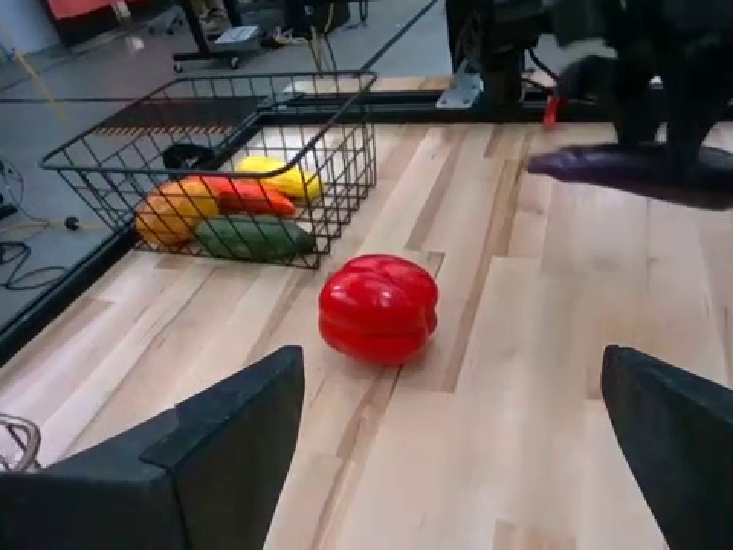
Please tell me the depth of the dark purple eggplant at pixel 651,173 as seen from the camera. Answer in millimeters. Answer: approx. 321 mm
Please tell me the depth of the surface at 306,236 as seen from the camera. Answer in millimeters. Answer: approx. 503 mm
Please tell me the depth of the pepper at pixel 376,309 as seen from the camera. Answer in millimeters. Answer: approx. 342 mm
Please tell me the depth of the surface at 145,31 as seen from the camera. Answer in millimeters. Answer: approx. 5468 mm
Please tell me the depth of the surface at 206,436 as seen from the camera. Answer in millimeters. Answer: approx. 69 mm
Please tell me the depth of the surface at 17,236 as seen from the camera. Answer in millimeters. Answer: approx. 2666 mm
